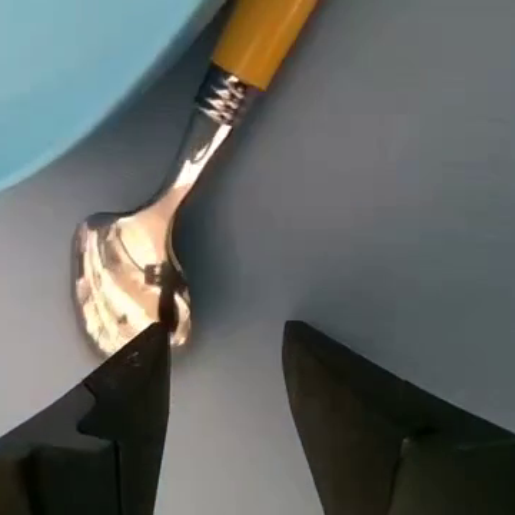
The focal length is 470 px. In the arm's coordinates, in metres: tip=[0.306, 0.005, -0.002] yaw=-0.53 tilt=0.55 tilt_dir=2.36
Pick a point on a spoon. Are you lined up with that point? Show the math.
Spoon: at (130, 293)
Going straight down, the gripper lands at: (259, 325)
Error right in the picture ≈ -0.030 m
Error up in the picture ≈ 0.008 m
Picture right, in the arm's axes = (cos(yaw), sin(yaw)) = (cos(-0.53), sin(-0.53)) = (0.863, -0.506)
Picture up, in the arm's axes = (-sin(yaw), cos(yaw)) = (0.506, 0.863)
Move = error right × picture right + error up × picture up = -0.030 × (0.863, -0.506) + 0.008 × (0.506, 0.863) = (-0.022, 0.022) m
Target = tip + move = (0.306, 0.005) + (-0.022, 0.022) = (0.284, 0.027) m
Distance to move = √((-0.022)² + 0.022²) = 0.031 m
Lined up (within 0.02 m)? 0.031 ≥ 0.02, so no
